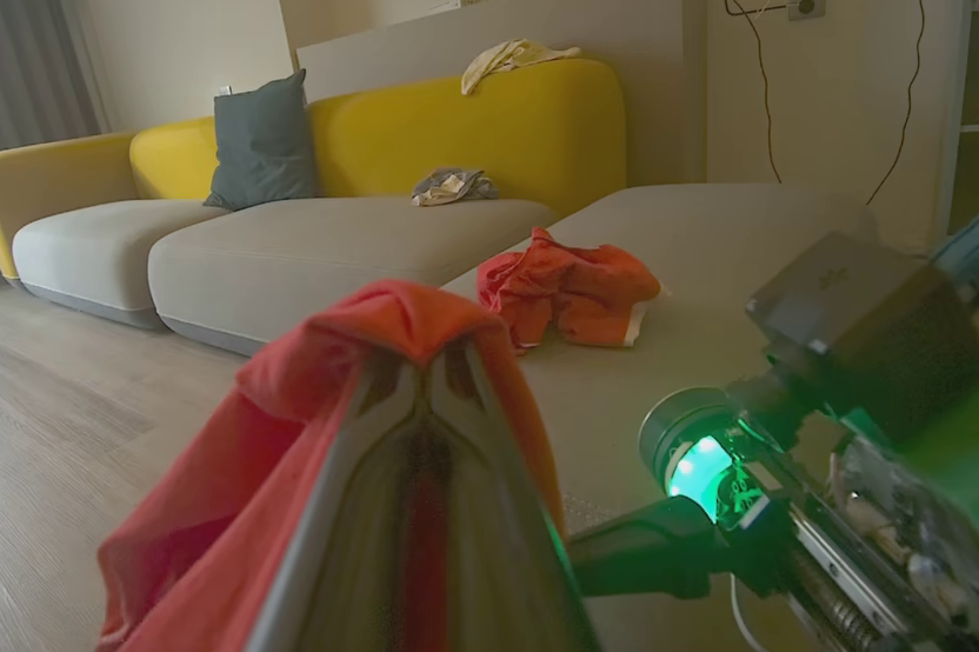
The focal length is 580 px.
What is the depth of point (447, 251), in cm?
110.7
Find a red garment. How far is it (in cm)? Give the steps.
Pixel: (581, 284)
Edge pixels: (478, 290), (660, 286)
Size in pixels = sqrt((660 - 478)^2 + (290 - 286)^2) = 182 px
Physical size: about 19.2 cm
Depth = focal length * physical size / size in pixels = 580 * 19.2 / 182 = 61.2 cm
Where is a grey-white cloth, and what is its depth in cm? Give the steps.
Pixel: (457, 184)
Edge pixels: (414, 189), (490, 181)
Size in pixels = sqrt((490 - 414)^2 + (189 - 181)^2) = 76 px
Physical size: about 18.8 cm
Depth = focal length * physical size / size in pixels = 580 * 18.8 / 76 = 143.5 cm
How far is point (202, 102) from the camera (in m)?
2.746
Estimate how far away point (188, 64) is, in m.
2.713
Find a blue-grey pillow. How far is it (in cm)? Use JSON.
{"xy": [262, 131], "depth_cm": 189.9}
